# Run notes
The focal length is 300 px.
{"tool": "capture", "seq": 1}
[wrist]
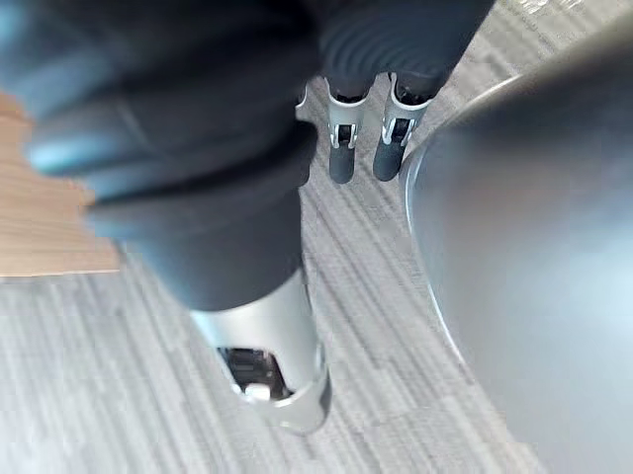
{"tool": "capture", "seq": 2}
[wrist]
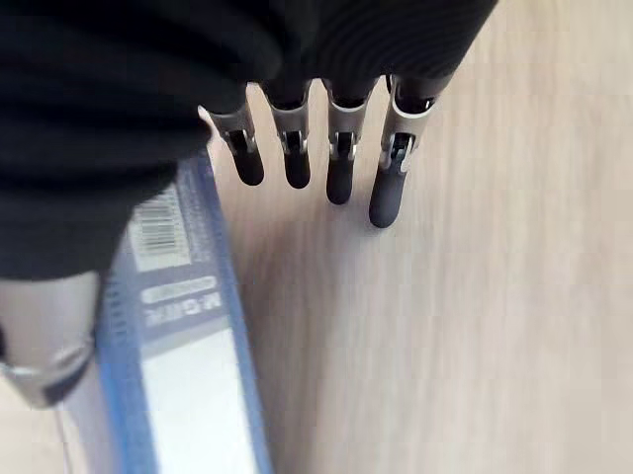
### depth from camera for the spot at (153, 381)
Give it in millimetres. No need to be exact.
77mm

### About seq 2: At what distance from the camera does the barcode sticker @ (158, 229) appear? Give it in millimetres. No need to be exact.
83mm

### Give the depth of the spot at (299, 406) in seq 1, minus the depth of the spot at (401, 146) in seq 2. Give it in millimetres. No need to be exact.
-21mm

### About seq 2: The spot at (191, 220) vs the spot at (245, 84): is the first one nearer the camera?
nope

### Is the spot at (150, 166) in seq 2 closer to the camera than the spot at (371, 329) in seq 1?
yep

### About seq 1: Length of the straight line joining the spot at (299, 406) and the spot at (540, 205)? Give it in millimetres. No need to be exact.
81mm

